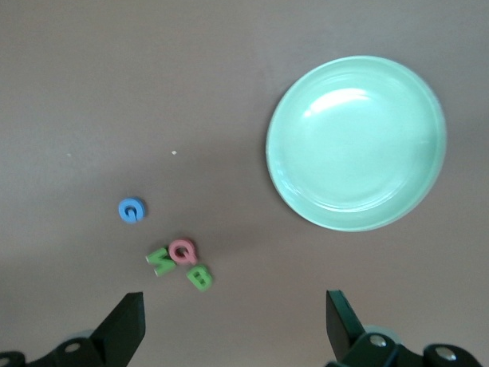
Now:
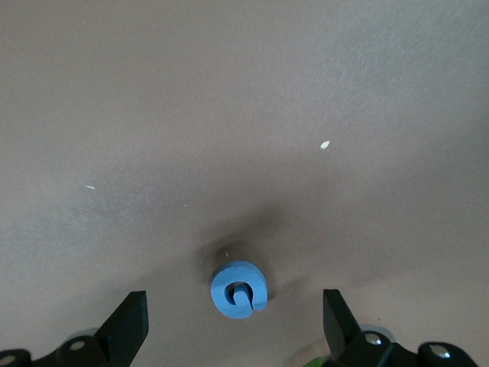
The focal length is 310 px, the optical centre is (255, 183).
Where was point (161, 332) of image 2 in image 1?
[93, 225]
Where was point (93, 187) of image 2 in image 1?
[68, 153]
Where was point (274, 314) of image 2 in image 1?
[146, 222]
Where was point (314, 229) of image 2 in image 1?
[166, 186]
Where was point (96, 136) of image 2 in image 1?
[72, 130]
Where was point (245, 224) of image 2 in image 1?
[136, 180]
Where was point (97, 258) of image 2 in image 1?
[66, 186]
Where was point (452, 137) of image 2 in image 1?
[226, 156]
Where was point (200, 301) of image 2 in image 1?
[113, 212]
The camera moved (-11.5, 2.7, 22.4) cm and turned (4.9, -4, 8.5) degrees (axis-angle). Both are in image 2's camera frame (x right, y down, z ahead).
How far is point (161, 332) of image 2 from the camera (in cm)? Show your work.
Same point in image 1: (93, 225)
Lens distortion: small
Without the rotation = (93, 225) rotated by (-4.9, 4, -8.5) degrees = (127, 272)
Parallax in y = 272 - 332 = -60 px
Pixels from centre = 272 - 183 = 89 px
Depth = (focal length * move down - pixels from centre * move ahead) / parallax = (310 * 2.7 - 89 * 22.4) / (-60) = (837 - 1993.6) / (-60) = -1156.6 / (-60) = 19.3 cm
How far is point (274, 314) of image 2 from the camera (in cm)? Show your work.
Same point in image 1: (146, 222)
Lens distortion: small
Without the rotation = (146, 222) rotated by (-4.9, 4, -8.5) degrees = (177, 262)
Parallax in x = 177 - 274 = -97 px
Pixels from centre = 177 - 255 = -78 px
Depth = (focal length * move right - pixels from centre * move ahead) / parallax = (310 * (-11.5) - (-78) * 22.4) / (-97) = (-3565 - (-1747.2)) / (-97) = -1817.8 / (-97) = 18.7 cm
